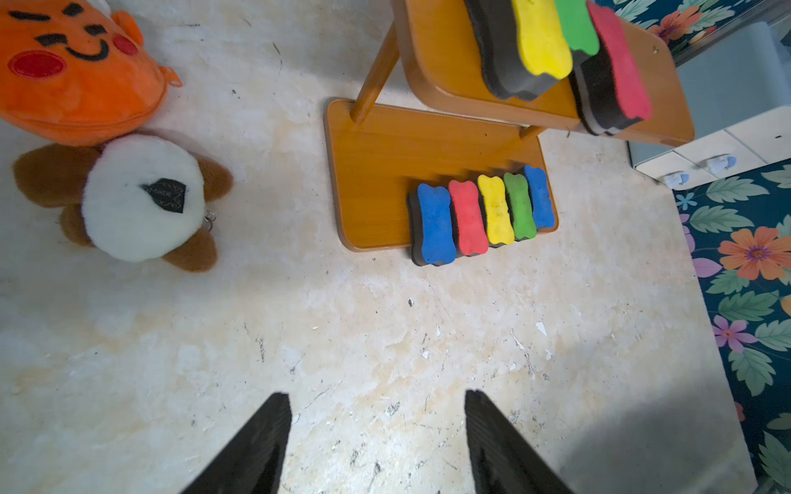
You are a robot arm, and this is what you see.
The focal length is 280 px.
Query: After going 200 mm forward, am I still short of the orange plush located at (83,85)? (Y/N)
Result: N
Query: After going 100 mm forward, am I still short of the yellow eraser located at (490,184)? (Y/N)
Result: Y
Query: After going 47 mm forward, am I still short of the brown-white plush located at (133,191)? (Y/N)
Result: Y
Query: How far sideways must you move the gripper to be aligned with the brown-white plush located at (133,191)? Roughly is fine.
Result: 143 mm left
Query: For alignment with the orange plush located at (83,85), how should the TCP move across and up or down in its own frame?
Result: 158 mm left and 95 mm up
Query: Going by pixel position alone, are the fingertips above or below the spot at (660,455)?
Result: Above
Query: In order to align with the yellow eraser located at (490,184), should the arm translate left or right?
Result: Right
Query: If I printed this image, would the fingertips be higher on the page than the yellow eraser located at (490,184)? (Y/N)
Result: N
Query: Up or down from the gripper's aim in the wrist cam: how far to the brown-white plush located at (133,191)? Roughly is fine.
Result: 44 mm up
